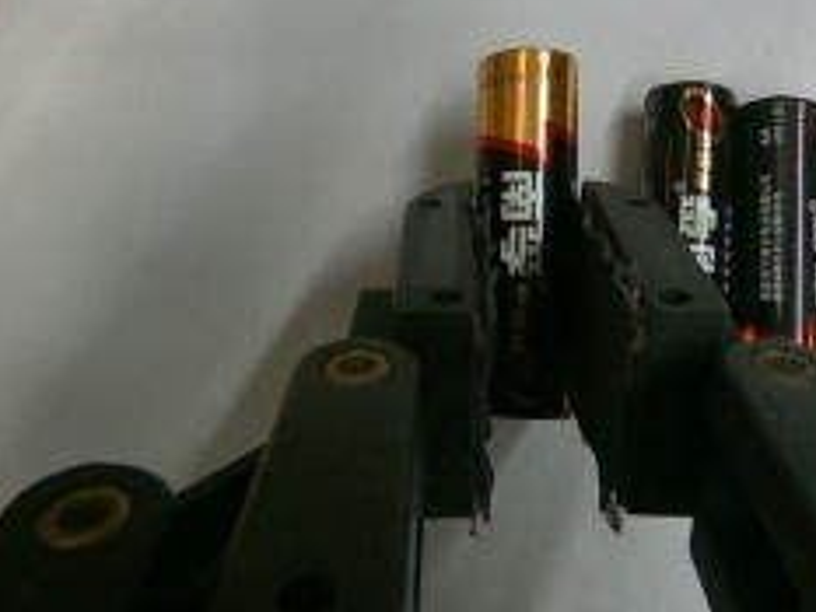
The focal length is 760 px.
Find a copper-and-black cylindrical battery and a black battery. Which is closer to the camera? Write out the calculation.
Copper-and-black cylindrical battery: at (530, 75), depth ≈ 9.0 cm
Black battery: at (688, 106), depth ≈ 11.1 cm
Depths: 9.0 < 11.1
Answer: copper-and-black cylindrical battery
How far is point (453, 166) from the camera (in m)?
0.123
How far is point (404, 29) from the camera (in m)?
0.127
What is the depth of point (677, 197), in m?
0.109
